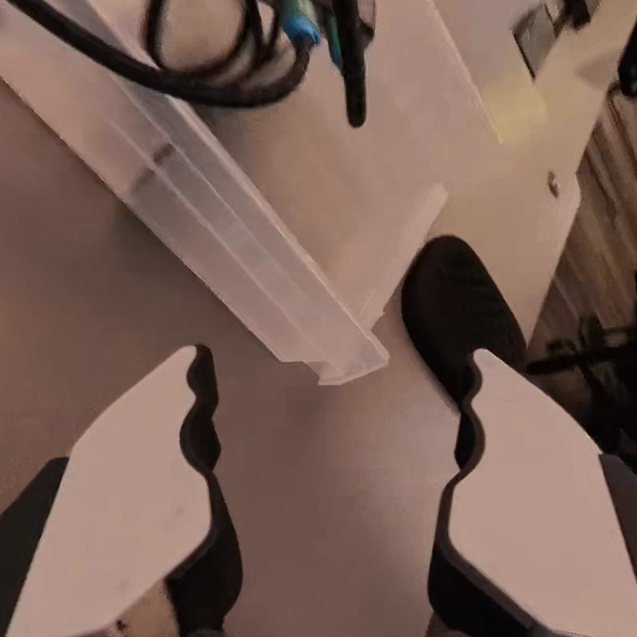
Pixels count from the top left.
(1) In three-dimensional space, how far apart are pixel (x=202, y=616) and pixel (x=132, y=2)?
Solution: 33.9 centimetres.
(2) In three-dimensional space, how far apart are pixel (x=16, y=40) and pixel (x=537, y=201)?
Solution: 55.7 centimetres.
(3) In three-dimensional space, how far apart are pixel (x=182, y=334) and pixel (x=141, y=233)?
Solution: 5.9 centimetres.
(4) If I'm looking through this camera, how far away is pixel (x=141, y=233)?
Solution: 28.1 centimetres.
(5) Which is the closer of the two, pixel (x=132, y=2) or pixel (x=537, y=201)?
Solution: Pixel (x=132, y=2).
(6) Camera-to-pixel (x=16, y=40) range?
Solution: 24.6 centimetres.
(7) For this image, determine the depth of pixel (x=182, y=334).
Solution: 28.2 centimetres.
(8) Is the camera more than 10 centimetres away from pixel (x=433, y=599)? Yes or no?
Solution: No.
